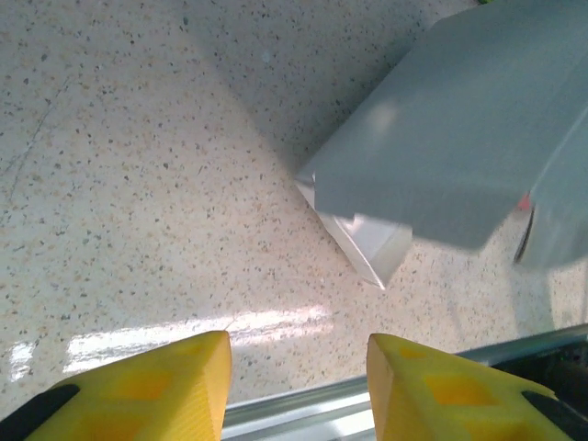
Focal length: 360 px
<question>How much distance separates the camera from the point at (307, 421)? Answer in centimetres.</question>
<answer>Around 32.5 cm.</answer>
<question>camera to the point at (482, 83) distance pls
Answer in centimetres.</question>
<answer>Around 18.9 cm.</answer>
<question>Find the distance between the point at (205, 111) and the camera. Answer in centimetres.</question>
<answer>Around 26.7 cm.</answer>
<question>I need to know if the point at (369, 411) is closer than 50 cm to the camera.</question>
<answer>Yep.</answer>
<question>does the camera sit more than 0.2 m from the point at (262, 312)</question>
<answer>Yep.</answer>
